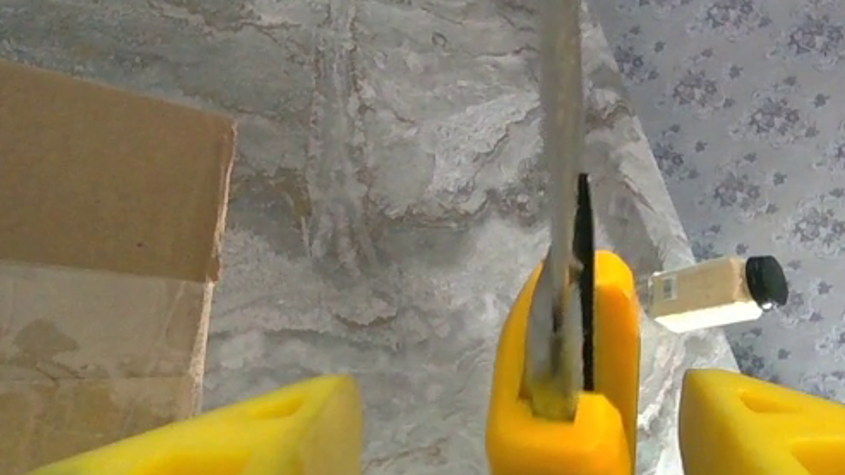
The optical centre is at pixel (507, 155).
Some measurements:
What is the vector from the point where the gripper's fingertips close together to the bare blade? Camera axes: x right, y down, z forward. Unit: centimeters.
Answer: (0.3, -1.8, -3.0)
